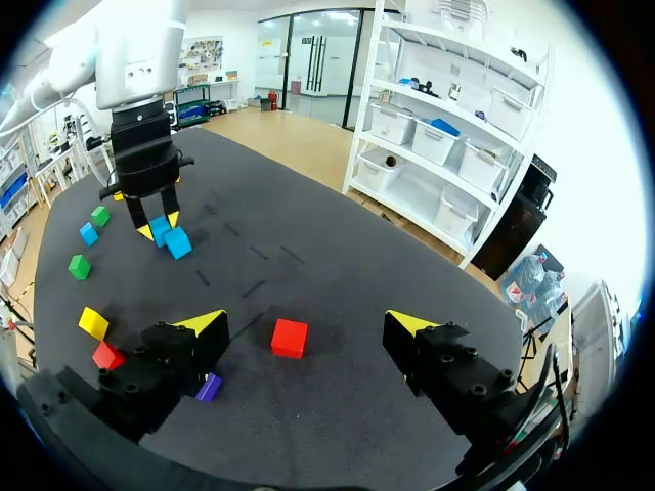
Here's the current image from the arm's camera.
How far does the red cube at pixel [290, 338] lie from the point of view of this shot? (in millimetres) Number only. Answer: 188
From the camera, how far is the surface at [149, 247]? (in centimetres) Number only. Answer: 27.3
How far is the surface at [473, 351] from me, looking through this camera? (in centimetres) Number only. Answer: 5.5
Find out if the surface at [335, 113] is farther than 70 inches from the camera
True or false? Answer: True.
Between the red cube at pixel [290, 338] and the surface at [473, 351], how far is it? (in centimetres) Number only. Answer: 16.4
